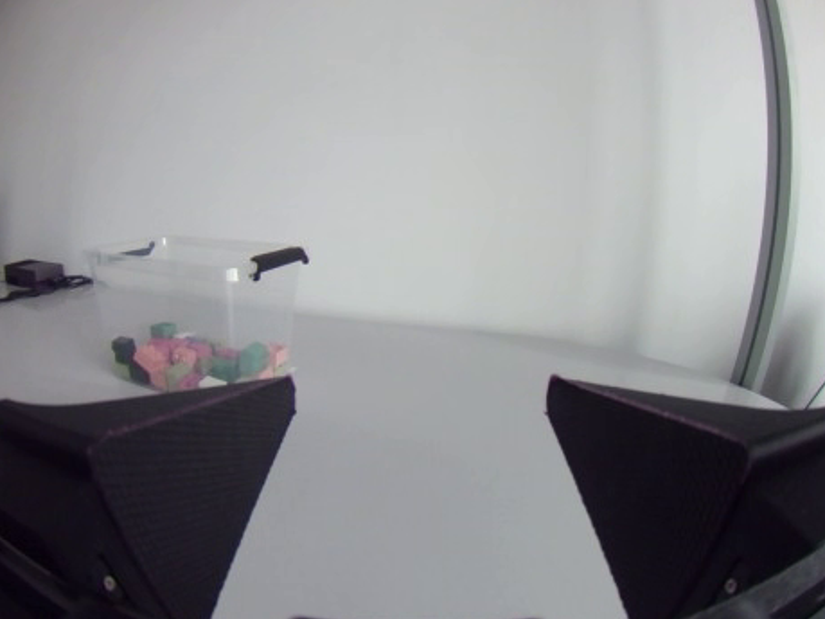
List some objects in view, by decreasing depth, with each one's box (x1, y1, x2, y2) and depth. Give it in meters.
1. colored block: [239, 342, 270, 376], 0.433 m
2. colored block: [111, 336, 137, 363], 0.421 m
3. colored block: [133, 344, 169, 374], 0.417 m
4. colored block: [208, 356, 239, 383], 0.399 m
5. clear plastic box: [88, 238, 307, 390], 0.382 m

